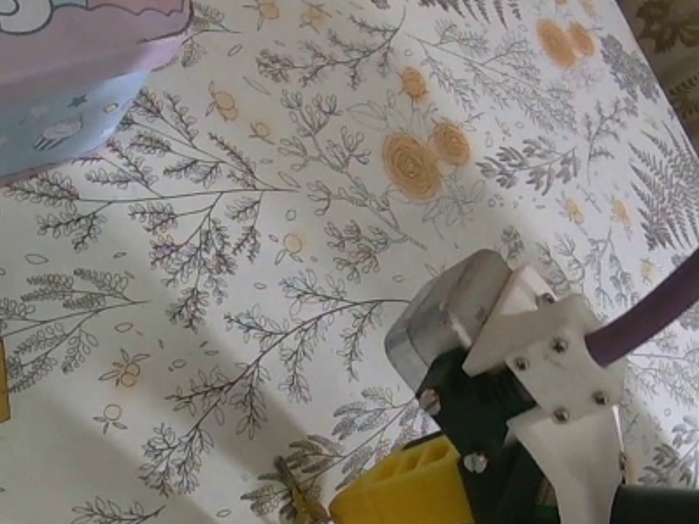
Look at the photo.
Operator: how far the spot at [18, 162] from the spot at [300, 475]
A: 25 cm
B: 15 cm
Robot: B: 15 cm
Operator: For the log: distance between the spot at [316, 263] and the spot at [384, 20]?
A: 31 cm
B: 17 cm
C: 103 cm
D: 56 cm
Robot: B: 17 cm
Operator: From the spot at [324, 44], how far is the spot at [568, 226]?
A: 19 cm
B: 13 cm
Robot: A: 19 cm
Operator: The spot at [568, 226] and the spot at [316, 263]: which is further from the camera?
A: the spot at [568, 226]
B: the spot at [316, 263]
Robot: A: the spot at [568, 226]
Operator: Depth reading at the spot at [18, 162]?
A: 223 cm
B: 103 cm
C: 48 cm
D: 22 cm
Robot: D: 22 cm
